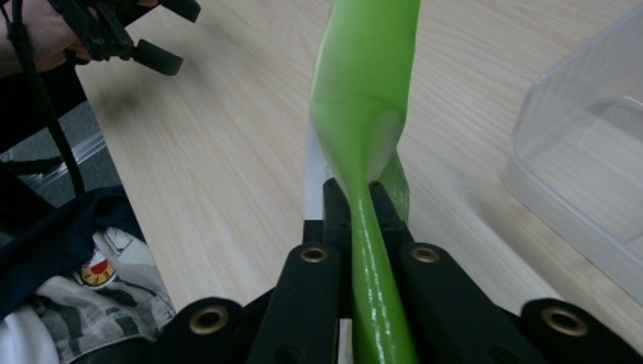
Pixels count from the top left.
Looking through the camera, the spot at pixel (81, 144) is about 150 cm away.
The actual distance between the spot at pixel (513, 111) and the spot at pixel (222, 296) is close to 29 cm.
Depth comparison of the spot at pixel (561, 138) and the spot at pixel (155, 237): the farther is the spot at pixel (155, 237).
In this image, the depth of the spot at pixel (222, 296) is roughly 27 cm.
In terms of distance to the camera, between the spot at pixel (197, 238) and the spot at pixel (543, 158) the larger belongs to the spot at pixel (197, 238).
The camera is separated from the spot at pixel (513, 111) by 28 cm.
